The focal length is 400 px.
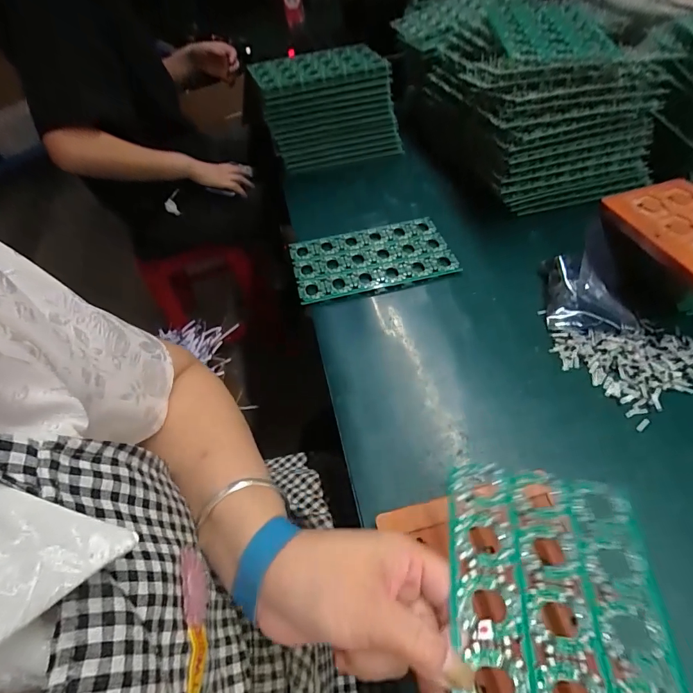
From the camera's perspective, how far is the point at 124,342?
279 mm

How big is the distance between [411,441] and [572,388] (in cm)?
16.4

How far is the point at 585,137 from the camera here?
0.509 metres

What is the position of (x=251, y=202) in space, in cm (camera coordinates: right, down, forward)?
(-23.5, -35.6, 96.7)

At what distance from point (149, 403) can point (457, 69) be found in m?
0.687

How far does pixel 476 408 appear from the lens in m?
0.378

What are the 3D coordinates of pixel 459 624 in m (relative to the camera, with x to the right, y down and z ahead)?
(0.061, 0.150, 0.218)

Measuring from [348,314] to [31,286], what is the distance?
0.299 m

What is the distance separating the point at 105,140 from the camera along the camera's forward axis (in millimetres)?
692

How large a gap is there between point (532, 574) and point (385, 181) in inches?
24.78

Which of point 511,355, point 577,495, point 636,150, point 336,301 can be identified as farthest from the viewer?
point 636,150

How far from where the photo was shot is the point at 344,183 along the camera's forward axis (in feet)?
2.332

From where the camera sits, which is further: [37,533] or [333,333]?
[333,333]

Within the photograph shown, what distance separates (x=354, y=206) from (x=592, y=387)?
0.527 m

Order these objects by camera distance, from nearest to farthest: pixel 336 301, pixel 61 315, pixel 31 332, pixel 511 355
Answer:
pixel 31 332
pixel 61 315
pixel 511 355
pixel 336 301

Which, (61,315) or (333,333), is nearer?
(61,315)

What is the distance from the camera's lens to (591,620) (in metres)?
0.223

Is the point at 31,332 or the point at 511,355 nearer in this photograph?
the point at 31,332

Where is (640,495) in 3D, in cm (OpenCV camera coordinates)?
(23.1, 11.7, 31.5)

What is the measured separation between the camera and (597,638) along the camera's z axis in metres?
0.218

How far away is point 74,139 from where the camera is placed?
0.655 meters

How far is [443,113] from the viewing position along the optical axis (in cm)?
68.3

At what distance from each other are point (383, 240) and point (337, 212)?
0.262 meters
